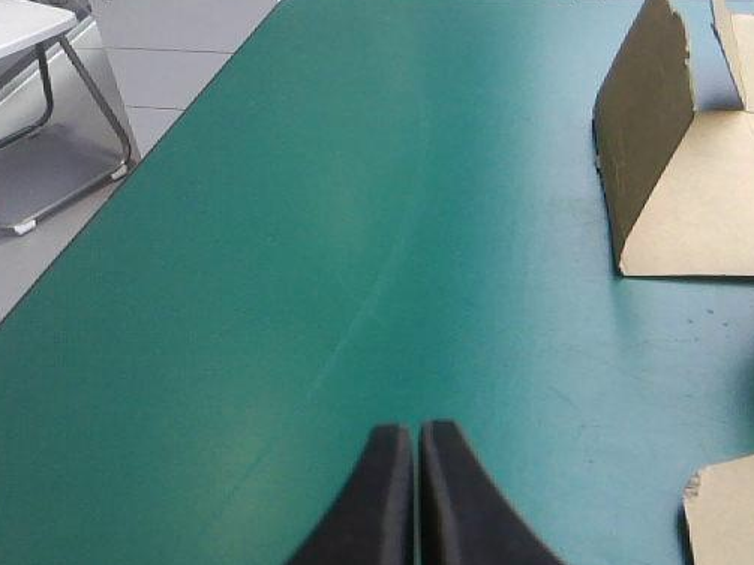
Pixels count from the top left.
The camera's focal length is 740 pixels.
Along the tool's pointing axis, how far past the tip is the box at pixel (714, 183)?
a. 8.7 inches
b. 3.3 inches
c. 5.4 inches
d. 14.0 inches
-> d. 14.0 inches
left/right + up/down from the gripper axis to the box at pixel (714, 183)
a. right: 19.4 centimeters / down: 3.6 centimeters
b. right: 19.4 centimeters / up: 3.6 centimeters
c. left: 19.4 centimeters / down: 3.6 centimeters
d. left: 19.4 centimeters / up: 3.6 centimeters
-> a. right: 19.4 centimeters / down: 3.6 centimeters
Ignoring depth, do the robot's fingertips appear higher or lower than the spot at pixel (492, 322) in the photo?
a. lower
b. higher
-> a. lower
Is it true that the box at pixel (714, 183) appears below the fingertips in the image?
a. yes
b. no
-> b. no
